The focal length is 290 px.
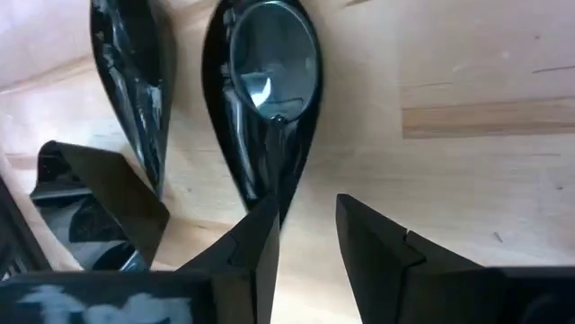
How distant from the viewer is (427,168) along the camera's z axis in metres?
0.099

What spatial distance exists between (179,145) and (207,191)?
2.9 centimetres

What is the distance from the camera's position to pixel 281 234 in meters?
0.147

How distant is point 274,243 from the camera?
0.284 ft

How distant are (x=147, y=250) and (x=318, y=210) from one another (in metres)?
0.098

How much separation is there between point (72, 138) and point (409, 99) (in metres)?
0.236

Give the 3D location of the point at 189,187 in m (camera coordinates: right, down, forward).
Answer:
(-0.056, 0.014, 0.169)

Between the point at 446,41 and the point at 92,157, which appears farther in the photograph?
the point at 92,157

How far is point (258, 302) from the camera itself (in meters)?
0.064

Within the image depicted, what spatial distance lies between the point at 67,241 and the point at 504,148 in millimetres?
228

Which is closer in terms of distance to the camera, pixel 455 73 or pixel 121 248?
pixel 455 73

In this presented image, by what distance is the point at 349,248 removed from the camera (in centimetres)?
9.1

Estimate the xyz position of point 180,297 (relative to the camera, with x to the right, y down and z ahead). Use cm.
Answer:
(-1.2, 1.5, 3.3)

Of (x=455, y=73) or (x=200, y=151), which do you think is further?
(x=200, y=151)

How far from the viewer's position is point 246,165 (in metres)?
0.119

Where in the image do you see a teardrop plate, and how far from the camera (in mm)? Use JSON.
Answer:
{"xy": [243, 135], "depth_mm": 116}

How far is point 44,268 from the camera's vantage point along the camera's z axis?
1.167 feet

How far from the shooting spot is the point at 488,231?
97 mm
